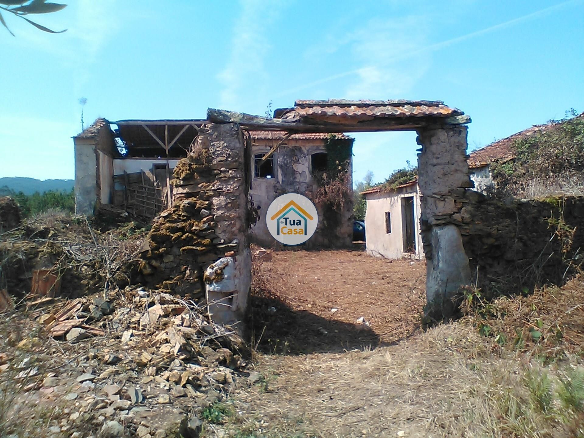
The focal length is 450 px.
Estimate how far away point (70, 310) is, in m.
5.54
